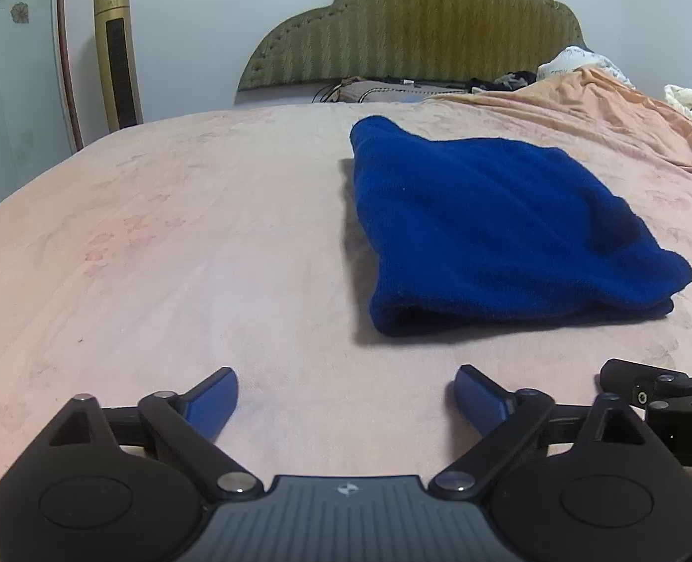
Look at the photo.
pixel of the pink bed ... 152,250
the spot at pixel 553,51 range from camera ... 58.2in.
